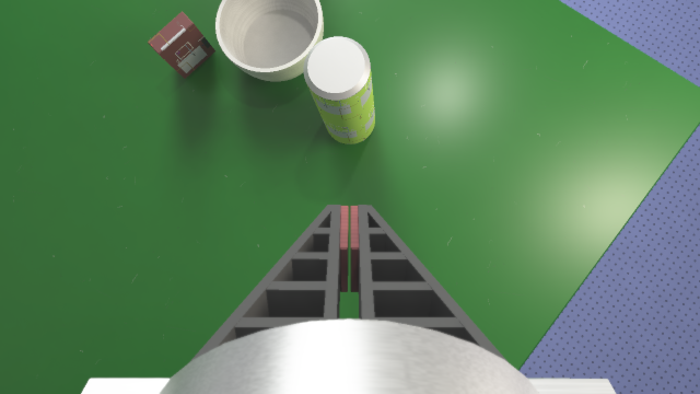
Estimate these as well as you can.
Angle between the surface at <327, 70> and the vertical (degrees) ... 90°
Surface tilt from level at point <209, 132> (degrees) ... 0°
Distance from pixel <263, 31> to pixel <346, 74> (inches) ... 8.1 inches
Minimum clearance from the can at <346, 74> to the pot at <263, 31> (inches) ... 1.6 inches
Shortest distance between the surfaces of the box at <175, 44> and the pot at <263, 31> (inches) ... 0.7 inches
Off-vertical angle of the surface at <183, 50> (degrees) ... 0°
